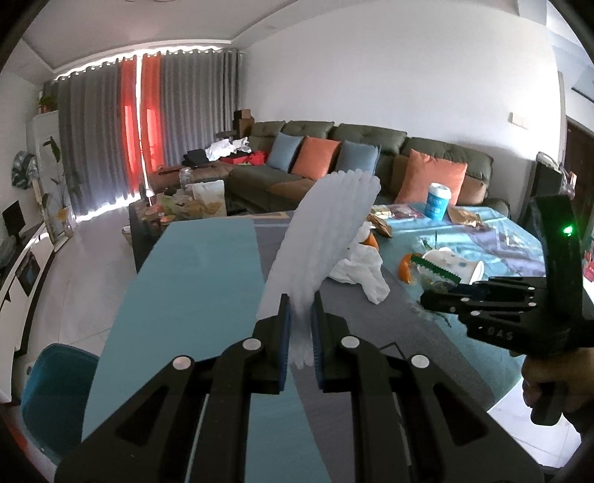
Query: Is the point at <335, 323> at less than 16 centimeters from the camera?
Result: Yes
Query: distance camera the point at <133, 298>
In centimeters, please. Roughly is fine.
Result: Around 23 centimeters
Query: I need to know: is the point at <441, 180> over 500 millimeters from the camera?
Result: Yes
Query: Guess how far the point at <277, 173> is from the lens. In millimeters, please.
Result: Around 2110 millimeters
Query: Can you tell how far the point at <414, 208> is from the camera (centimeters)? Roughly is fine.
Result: Around 51 centimeters
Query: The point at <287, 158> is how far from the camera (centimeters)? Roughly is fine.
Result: Around 222 centimeters
